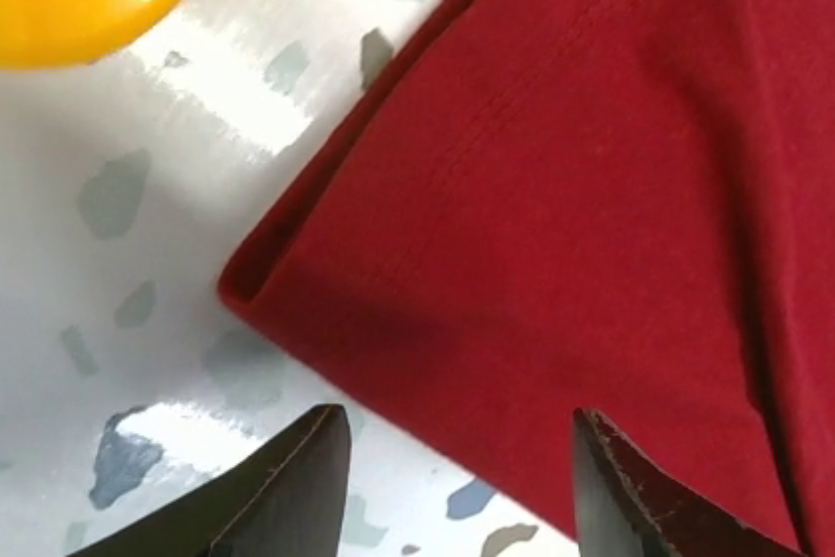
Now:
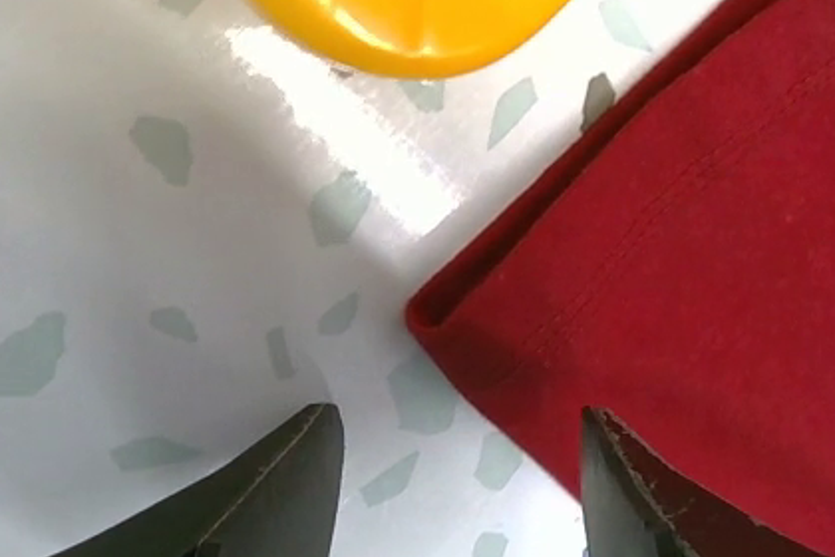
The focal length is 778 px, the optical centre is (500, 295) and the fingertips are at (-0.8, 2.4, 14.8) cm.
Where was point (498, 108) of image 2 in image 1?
[267, 76]
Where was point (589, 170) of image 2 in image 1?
[373, 125]
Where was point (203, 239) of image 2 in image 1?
out of view
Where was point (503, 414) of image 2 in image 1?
[348, 380]
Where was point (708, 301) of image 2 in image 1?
[532, 241]
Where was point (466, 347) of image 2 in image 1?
[290, 317]
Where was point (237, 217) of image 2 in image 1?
out of view
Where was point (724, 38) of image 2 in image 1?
out of view
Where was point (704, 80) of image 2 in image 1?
[480, 22]
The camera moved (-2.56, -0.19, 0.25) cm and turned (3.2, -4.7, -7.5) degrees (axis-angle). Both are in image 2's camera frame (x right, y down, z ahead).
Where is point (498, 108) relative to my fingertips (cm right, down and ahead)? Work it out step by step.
In image 1: (267, 76)
Lens distortion: small
With the camera's turn undone = (267, 76) rotated by (-3.2, 4.7, 7.5) degrees = (364, 103)
Parallax in x = 364 - 498 = -134 px
Pixels from centre = 364 - 500 = -136 px
Depth = (focal length × move right - pixels from centre × move ahead) / parallax = (778 × (-2.56) - (-136) × 0.25) / (-134) = (-1991.68 - (-34)) / (-134) = -1957.68 / (-134) = 14.6 cm
Right of the camera = (x - centre x) × depth / focal length = (498 - 500) × 14.6 / 778 = 0.0 cm
Down from the camera = (y - centre y) × depth / focal length = (108 - 295) × 14.6 / 778 = -3.5 cm
Offset = (right, down, depth) - fingertips = (0.0, -3.5, 14.6) - (-0.8, 2.4, 14.8) = (0.8, -5.9, -0.2) cm
Is that point where the fingertips would close? no
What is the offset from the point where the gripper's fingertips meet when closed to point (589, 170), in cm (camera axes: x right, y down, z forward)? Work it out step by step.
In image 1: (373, 125)
Lens distortion: small
With the camera's turn undone = (373, 125) rotated by (-3.2, 4.7, 7.5) degrees = (459, 161)
Parallax in x = 459 - 589 = -130 px
Pixels from centre = 459 - 500 = -41 px
Depth = (focal length × move right - pixels from centre × move ahead) / parallax = (778 × (-2.56) - (-41) × 0.25) / (-130) = (-1991.68 - (-10.25)) / (-130) = -1981.43 / (-130) = 15.2 cm
Right of the camera = (x - centre x) × depth / focal length = (589 - 500) × 15.2 / 778 = 1.7 cm
Down from the camera = (y - centre y) × depth / focal length = (170 - 295) × 15.2 / 778 = -2.4 cm
Offset = (right, down, depth) - fingertips = (1.7, -2.4, 15.2) - (-0.8, 2.4, 14.8) = (2.5, -4.8, 0.4) cm
Is that point where the fingertips would close? no
